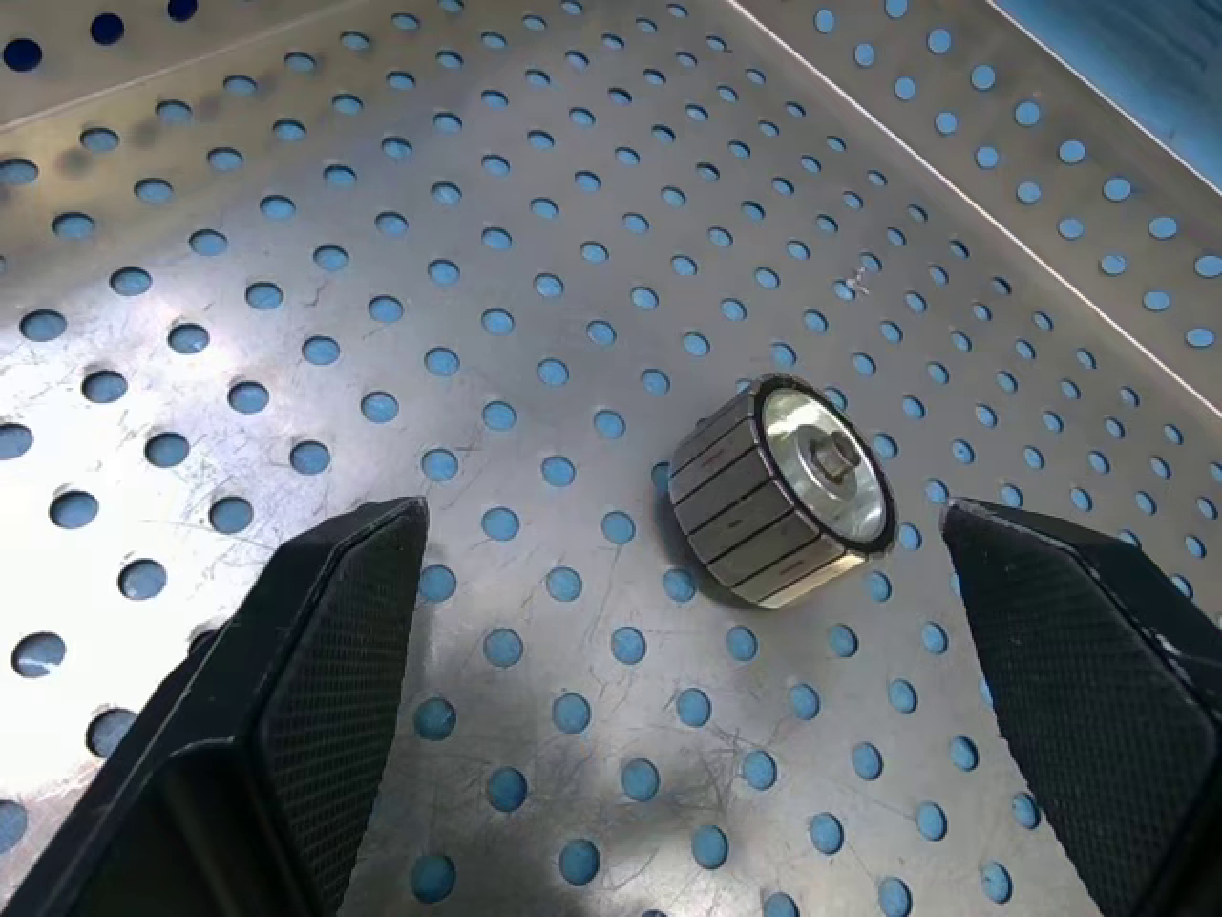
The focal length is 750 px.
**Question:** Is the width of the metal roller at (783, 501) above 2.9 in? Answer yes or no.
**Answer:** No.

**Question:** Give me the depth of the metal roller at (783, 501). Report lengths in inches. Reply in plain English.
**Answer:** Maybe 4.3 in.

